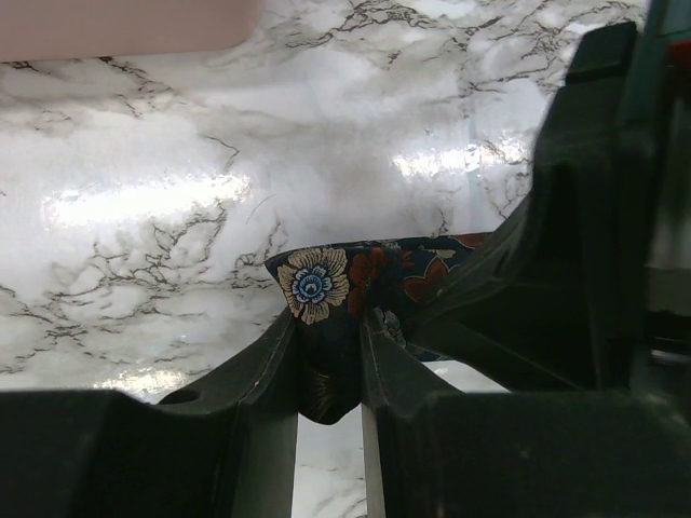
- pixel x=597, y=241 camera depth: 7.2 cm
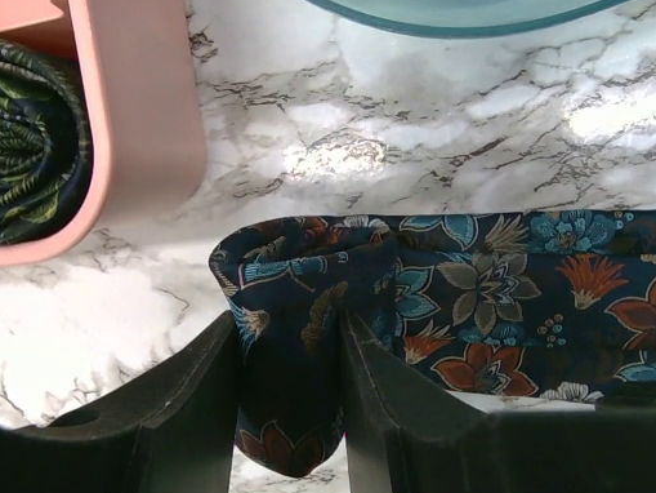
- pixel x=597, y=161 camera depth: 18.0 cm
